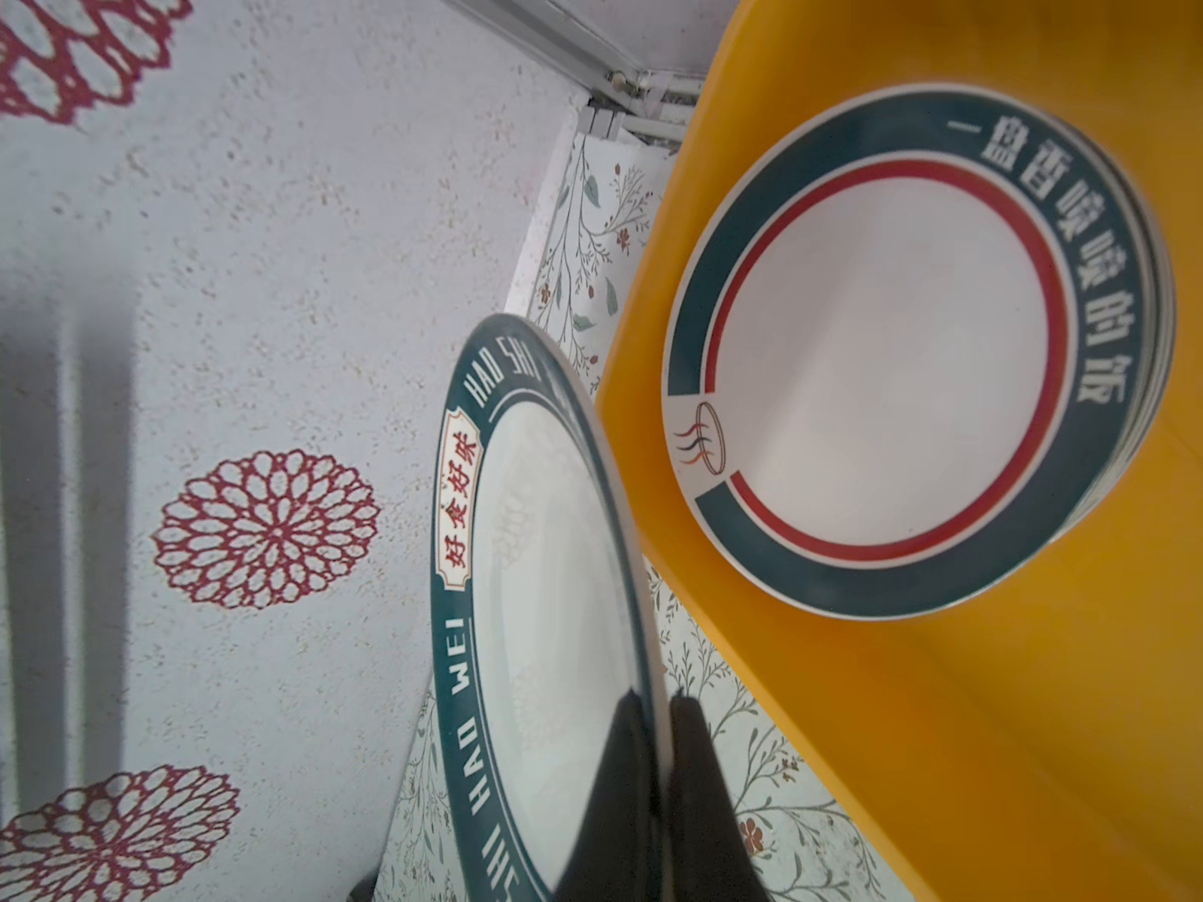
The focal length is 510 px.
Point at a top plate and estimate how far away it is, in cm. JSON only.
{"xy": [904, 336], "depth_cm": 19.0}
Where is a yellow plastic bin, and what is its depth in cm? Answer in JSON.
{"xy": [1119, 730], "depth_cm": 16.5}
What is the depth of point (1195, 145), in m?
0.159
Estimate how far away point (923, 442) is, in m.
0.181
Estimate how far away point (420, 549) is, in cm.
58.5
